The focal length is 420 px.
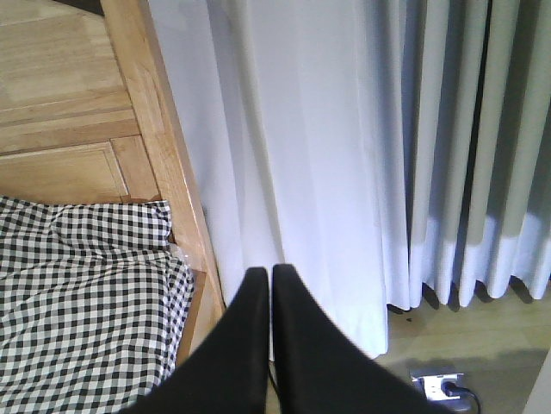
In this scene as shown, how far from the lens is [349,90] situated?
0.873 meters

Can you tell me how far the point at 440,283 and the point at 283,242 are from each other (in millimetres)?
569

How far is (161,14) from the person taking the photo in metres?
0.861

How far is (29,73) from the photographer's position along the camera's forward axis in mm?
775

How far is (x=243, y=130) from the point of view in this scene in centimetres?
93.1

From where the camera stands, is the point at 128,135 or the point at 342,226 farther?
the point at 342,226

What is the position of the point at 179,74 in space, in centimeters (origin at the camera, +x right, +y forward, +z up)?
(-18.3, 90.2, 24.0)

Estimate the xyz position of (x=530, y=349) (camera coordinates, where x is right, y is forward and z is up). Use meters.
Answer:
(0.703, 1.145, -0.429)

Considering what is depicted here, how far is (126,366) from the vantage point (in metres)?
0.632

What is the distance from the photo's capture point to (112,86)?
783 millimetres

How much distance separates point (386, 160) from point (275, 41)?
41.7 cm

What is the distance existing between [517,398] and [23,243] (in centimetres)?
116.0

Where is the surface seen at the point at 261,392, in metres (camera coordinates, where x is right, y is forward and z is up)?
(-0.001, 0.064, -0.030)

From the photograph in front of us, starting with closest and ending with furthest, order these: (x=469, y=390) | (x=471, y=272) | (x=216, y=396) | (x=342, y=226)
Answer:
(x=216, y=396) → (x=342, y=226) → (x=469, y=390) → (x=471, y=272)

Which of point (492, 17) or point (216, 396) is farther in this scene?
point (492, 17)

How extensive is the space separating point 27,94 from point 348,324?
2.893ft

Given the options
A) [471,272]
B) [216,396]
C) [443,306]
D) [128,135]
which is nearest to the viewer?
[216,396]

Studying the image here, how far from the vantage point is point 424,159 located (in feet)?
3.400

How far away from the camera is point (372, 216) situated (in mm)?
978

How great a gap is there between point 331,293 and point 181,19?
2.338ft

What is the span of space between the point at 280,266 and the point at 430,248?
1.200m

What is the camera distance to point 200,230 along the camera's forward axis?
93.3 cm

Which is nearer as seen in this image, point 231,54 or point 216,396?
point 216,396
